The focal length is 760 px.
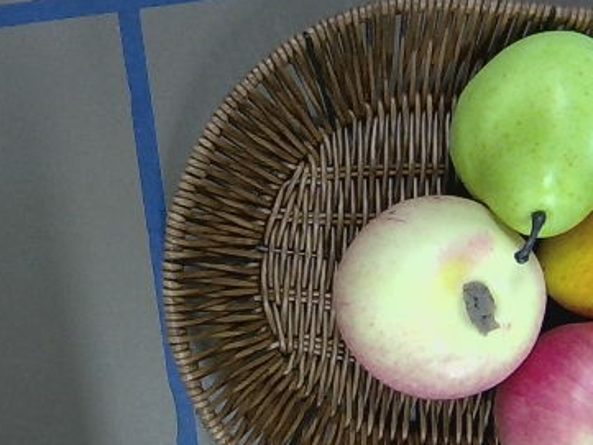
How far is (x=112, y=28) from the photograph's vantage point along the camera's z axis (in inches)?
13.66

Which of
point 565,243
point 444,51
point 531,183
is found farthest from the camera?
point 444,51

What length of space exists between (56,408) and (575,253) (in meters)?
0.24

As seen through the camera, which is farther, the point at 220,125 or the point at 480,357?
the point at 220,125

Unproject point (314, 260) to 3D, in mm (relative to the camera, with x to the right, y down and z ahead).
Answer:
(8, 17, 350)

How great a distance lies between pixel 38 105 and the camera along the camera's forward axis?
345 mm

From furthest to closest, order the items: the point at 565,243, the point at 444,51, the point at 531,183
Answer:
the point at 444,51
the point at 565,243
the point at 531,183

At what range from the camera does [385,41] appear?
1.072ft

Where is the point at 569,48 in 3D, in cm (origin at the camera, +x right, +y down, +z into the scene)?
(10.3, -6.6, 29.7)

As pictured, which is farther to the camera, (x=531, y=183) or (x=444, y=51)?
(x=444, y=51)

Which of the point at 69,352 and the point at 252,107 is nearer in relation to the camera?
the point at 252,107

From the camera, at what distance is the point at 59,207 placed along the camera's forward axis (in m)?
0.35

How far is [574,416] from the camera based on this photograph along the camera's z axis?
28.8 centimetres

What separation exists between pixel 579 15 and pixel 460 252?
0.383 ft

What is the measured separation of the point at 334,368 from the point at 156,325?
0.09 meters

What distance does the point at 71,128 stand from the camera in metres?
0.35

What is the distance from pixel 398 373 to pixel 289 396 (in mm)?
68

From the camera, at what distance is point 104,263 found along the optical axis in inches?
13.81

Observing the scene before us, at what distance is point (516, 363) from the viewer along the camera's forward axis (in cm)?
28.9

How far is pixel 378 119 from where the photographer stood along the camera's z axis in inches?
13.80

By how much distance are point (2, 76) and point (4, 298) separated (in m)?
0.10

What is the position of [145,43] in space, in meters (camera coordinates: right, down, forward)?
(-0.070, -0.083, 0.349)

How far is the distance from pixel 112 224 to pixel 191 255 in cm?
5.4
